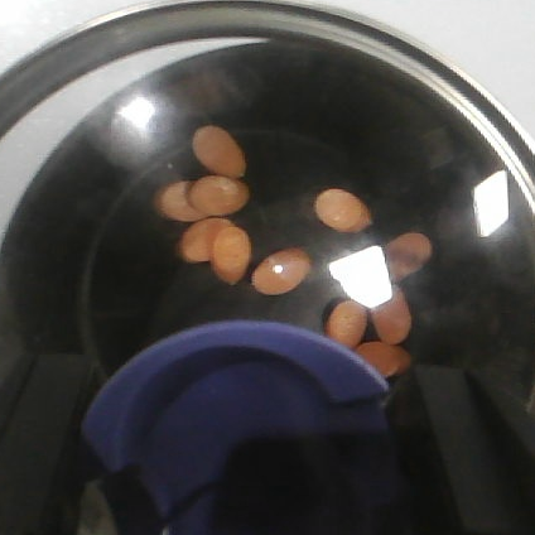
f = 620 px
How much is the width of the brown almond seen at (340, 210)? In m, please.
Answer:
0.016 m.
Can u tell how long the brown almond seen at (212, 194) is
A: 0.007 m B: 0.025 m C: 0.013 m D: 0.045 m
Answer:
B
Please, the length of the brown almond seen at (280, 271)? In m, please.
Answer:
0.024 m.
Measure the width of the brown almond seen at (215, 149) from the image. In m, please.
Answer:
0.016 m.
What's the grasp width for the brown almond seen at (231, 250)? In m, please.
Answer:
0.015 m.
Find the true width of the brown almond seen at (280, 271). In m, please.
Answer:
0.017 m.
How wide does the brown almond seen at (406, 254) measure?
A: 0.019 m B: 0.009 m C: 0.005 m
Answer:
A
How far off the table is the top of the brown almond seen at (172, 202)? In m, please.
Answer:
0.016 m.
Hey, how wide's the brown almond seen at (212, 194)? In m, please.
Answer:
0.016 m.
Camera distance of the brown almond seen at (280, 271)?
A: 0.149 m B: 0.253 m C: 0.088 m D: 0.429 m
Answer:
B
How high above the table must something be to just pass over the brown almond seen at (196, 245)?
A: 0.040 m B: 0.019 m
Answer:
B
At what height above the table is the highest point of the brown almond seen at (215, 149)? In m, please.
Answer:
0.019 m.
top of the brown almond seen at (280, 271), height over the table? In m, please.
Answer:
0.018 m.
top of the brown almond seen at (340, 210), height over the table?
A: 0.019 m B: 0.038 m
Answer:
A
